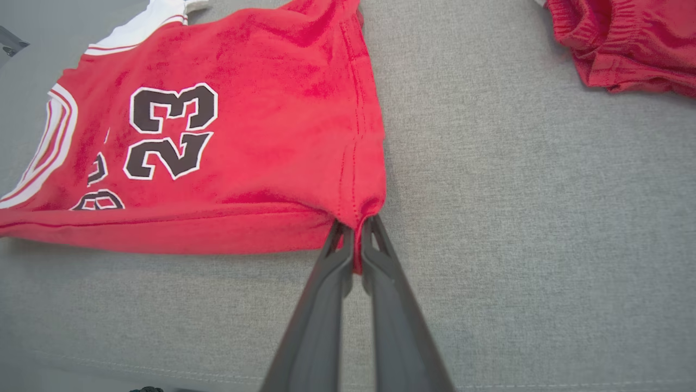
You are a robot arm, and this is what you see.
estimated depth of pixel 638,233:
16.6 cm.
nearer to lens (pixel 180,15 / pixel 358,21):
Pixel 358,21.
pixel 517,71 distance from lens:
21.4 cm.
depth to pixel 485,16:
23.9 cm.
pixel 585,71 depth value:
19.8 cm.
